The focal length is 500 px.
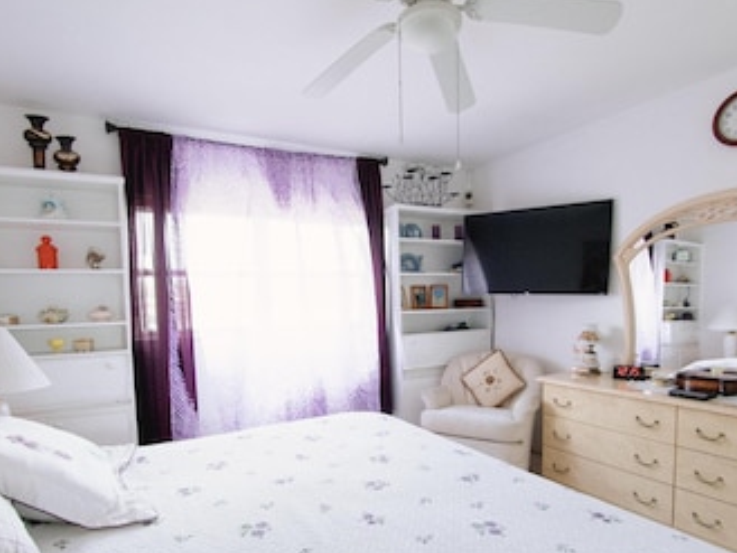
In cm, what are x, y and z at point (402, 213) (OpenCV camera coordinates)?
(26, -44, 401)

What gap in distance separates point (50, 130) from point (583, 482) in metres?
3.70

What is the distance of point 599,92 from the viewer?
9.68 feet

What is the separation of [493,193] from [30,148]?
3152mm

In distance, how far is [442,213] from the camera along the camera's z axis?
162 inches

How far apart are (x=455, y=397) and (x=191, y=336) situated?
1.93 meters

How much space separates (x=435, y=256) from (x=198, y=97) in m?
2.18

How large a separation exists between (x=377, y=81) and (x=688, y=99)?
67.5 inches

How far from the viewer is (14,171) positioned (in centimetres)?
265

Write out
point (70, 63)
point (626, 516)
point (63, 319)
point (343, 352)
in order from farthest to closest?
point (343, 352) → point (63, 319) → point (70, 63) → point (626, 516)

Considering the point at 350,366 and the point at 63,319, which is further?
the point at 350,366

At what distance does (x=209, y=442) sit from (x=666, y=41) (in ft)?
8.88

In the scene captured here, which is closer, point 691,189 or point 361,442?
point 361,442

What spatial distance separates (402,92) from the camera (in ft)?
9.39

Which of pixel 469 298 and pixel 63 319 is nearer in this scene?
pixel 63 319

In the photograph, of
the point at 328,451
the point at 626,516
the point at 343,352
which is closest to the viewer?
the point at 626,516

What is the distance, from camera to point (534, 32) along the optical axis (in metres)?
2.28

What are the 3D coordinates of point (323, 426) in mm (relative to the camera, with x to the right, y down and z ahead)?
(-222, 748, 2342)

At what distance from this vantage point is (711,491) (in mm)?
2216

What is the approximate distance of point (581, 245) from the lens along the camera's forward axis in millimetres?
3306

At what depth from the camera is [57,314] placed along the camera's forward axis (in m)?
2.84

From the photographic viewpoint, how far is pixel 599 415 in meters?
2.73

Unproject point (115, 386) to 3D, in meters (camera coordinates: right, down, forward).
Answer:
(-1.45, 0.65, 2.77)
